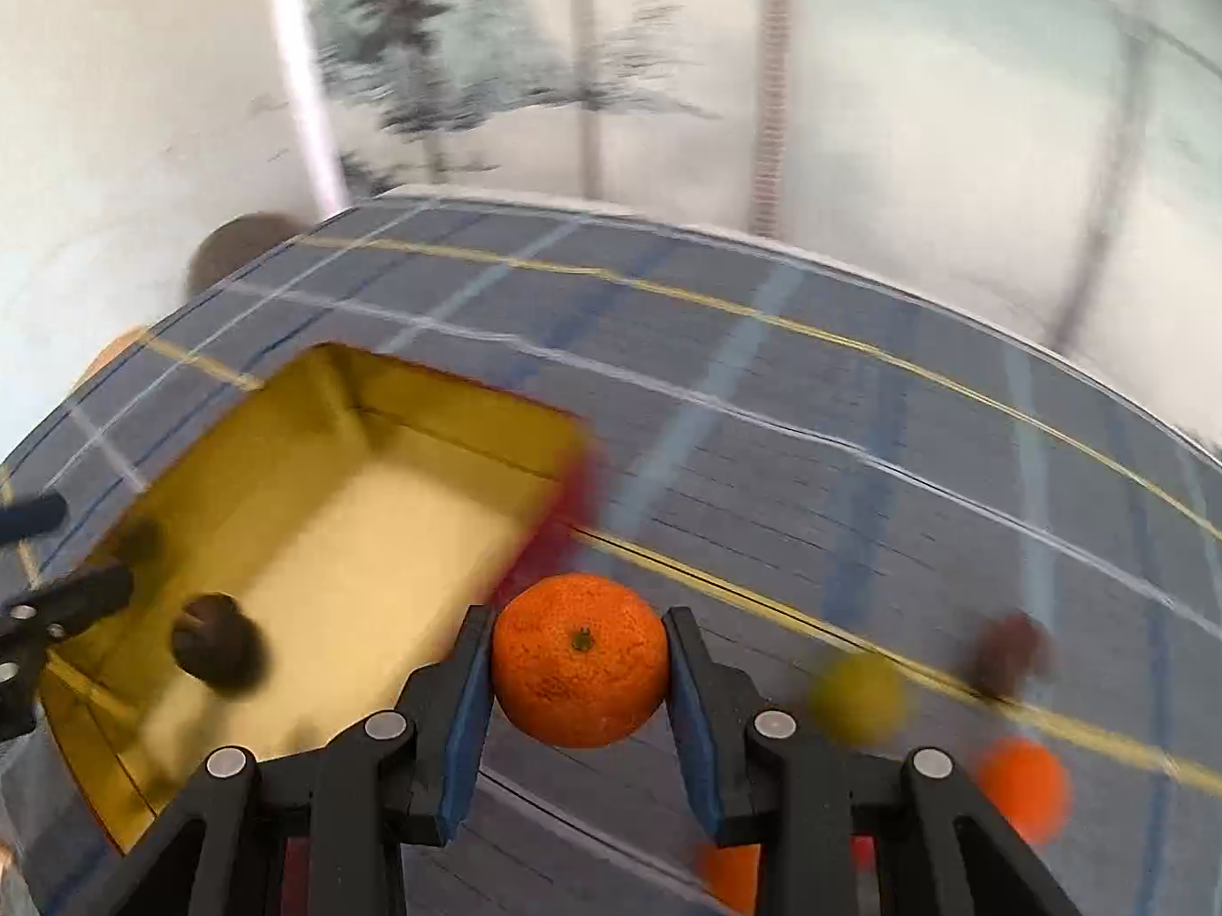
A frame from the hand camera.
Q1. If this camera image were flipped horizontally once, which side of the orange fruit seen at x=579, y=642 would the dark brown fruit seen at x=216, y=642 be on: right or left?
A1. right

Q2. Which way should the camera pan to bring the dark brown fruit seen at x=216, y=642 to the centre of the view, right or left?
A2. left

